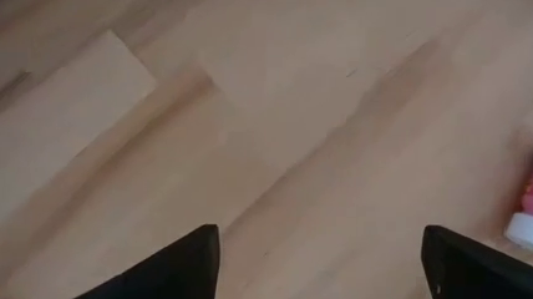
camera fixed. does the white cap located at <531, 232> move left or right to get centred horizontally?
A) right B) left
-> B
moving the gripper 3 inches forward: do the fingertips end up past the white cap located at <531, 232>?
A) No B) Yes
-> A
